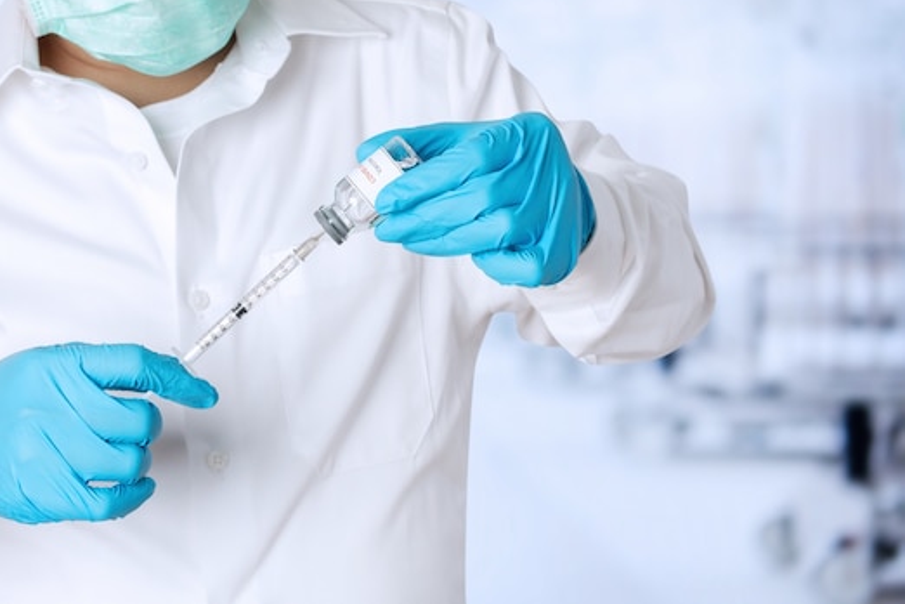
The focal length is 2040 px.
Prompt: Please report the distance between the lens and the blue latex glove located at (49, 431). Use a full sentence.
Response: Seen from the camera, the blue latex glove located at (49, 431) lies at a depth of 1.13 metres.

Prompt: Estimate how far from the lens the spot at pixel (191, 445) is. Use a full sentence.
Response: In this image, the depth of the spot at pixel (191, 445) is roughly 1.22 metres.

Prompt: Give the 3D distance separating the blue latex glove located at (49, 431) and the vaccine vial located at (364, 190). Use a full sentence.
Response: As the crow flies, the blue latex glove located at (49, 431) to the vaccine vial located at (364, 190) is 0.22 metres.

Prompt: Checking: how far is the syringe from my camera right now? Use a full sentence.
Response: Relative to the camera, the syringe sits at a depth of 1.17 metres.

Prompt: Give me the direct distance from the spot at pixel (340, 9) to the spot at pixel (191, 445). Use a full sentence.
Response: The estimated distance from the spot at pixel (191, 445) to the spot at pixel (340, 9) is 0.30 metres.

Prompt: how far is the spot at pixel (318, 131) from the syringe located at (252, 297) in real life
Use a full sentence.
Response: The Euclidean distance from the syringe located at (252, 297) to the spot at pixel (318, 131) measures 0.15 metres.

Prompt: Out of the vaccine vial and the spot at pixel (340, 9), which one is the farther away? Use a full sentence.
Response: For the vaccine vial versus the spot at pixel (340, 9), the deeper object is the spot at pixel (340, 9).

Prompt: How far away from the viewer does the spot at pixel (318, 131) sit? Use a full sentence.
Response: The distance between the camera and the spot at pixel (318, 131) comes out to 1.28 metres.

